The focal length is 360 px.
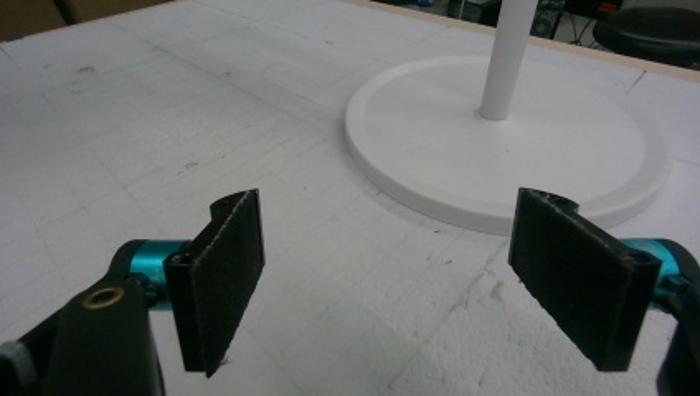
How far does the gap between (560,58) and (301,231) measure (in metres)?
0.312

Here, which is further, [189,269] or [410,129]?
[410,129]

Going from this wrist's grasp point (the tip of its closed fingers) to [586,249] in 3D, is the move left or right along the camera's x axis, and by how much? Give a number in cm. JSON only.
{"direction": "right", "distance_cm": 4.1}

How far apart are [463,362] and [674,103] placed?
0.911 feet

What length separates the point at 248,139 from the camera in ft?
0.851

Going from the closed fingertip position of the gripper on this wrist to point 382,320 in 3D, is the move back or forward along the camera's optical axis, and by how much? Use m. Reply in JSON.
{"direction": "forward", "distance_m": 0.039}

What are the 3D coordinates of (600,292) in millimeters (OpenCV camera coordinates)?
(51, 19, 72)

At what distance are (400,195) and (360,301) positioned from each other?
0.068 metres

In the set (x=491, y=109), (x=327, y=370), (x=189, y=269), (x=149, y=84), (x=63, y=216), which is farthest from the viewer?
(x=149, y=84)

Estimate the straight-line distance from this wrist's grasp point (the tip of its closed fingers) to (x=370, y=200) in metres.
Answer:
0.094

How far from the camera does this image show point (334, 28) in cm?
42.9

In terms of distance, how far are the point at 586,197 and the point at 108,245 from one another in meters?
0.252

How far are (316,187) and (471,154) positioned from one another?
9.6 cm

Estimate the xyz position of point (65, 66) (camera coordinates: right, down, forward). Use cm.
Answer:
(-30.1, -13.9, 37.8)

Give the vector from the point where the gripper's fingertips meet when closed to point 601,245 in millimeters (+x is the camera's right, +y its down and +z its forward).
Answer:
(42, 3, -41)

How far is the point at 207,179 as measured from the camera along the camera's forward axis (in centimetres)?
22.7

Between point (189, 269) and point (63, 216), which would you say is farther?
point (63, 216)

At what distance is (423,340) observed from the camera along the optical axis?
14.4 cm

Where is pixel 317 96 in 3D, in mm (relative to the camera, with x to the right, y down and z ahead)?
(-27, -85, 303)

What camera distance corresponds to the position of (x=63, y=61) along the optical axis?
0.386 m

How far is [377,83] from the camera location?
0.292 meters

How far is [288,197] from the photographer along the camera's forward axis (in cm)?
21.1

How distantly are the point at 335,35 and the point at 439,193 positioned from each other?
296 mm

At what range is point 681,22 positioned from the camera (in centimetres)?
92.4

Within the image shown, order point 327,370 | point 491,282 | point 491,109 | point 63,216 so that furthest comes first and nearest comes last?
point 491,109
point 63,216
point 491,282
point 327,370

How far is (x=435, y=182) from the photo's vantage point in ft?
0.652

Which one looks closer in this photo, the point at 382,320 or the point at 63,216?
the point at 382,320
